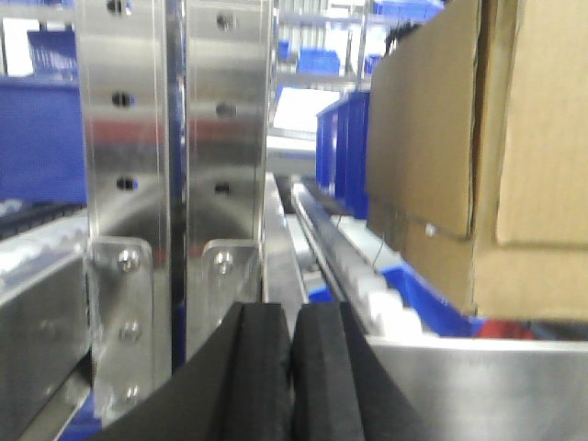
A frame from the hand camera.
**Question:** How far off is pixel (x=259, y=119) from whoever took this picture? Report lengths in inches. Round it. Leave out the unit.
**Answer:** 11

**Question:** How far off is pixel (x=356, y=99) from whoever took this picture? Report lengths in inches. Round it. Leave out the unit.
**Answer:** 27

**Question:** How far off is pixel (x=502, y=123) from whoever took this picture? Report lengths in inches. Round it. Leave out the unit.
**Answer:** 10

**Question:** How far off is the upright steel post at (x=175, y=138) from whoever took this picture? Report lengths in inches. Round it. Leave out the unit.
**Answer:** 11

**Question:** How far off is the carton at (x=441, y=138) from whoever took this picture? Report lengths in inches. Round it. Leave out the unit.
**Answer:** 13

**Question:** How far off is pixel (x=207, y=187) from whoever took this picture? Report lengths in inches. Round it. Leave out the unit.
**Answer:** 11

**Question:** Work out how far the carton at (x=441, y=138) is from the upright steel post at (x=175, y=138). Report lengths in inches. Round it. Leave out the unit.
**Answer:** 7

